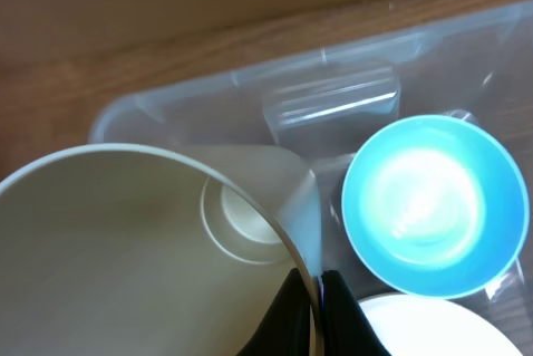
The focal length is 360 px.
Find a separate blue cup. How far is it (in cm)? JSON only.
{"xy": [435, 194], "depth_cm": 27.8}
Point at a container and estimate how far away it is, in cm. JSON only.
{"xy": [502, 65], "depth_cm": 22.3}
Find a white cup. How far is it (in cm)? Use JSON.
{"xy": [110, 270], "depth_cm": 13.1}
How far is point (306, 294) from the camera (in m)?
0.078
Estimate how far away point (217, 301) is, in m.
0.155
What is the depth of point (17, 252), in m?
0.102
